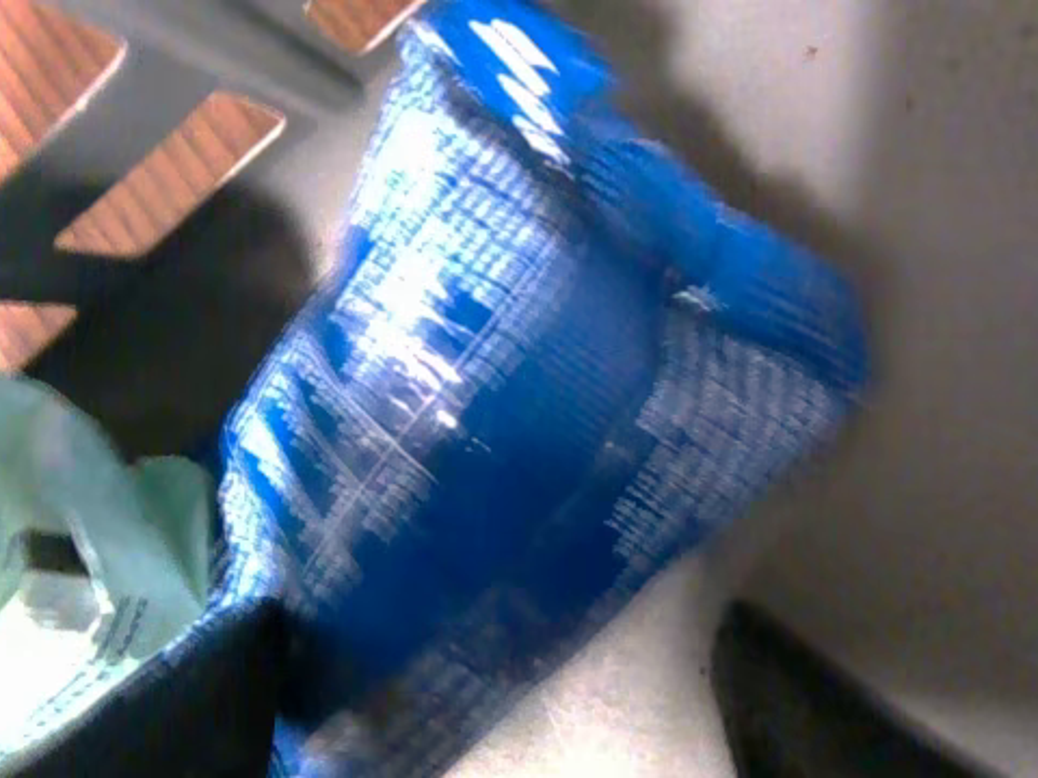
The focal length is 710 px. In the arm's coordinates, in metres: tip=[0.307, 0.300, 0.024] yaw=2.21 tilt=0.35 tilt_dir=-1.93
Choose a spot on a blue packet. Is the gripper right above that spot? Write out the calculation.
Blue packet: at (565, 366)
Going straight down, the gripper lands at: (488, 638)
Error right in the image ≈ 0.011 m
Error up in the image ≈ 0.040 m
Image right, in the arm's axes = (cos(yaw), sin(yaw)) = (cos(2.21), sin(2.21)) = (-0.597, 0.803)
Image up, in the arm's axes = (-sin(yaw), cos(yaw)) = (-0.803, -0.597)
Move = error right * image right + error up * image up = 0.011 * (-0.597, 0.803) + 0.040 * (-0.803, -0.597) = (-0.039, -0.015) m
New position = tip + move = (0.307, 0.300) + (-0.039, -0.015) = (0.268, 0.285) m
Length of the move = sqrt((-0.039)^2 + (-0.015)^2) = 0.042 m
Lined up (within 0.02 m)? 0.042 >= 0.02, so no
